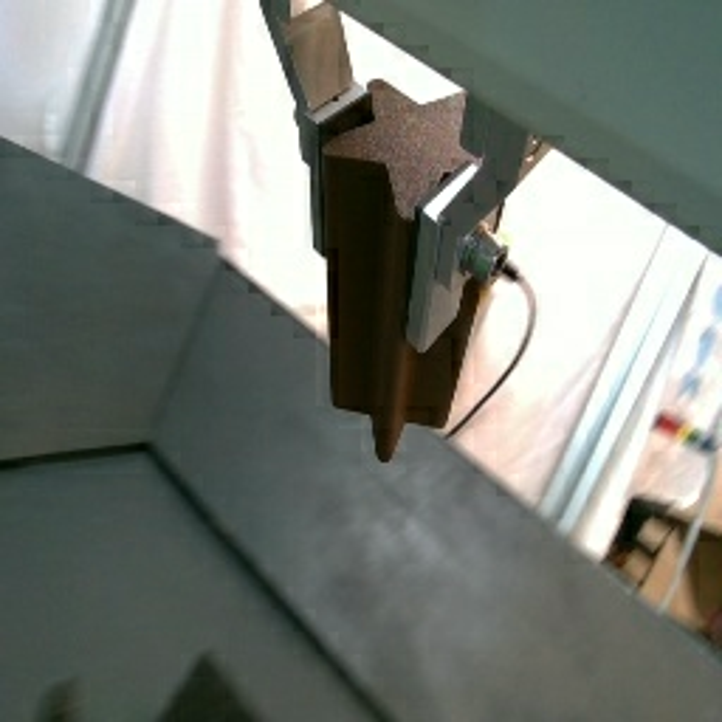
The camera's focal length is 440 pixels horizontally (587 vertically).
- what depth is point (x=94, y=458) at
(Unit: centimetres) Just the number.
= 40.5
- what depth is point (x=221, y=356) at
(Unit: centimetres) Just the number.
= 51.1
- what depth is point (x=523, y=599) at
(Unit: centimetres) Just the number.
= 39.2
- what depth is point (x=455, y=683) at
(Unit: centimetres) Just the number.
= 35.5
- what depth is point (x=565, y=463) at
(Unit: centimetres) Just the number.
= 48.3
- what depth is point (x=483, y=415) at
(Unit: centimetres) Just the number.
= 54.5
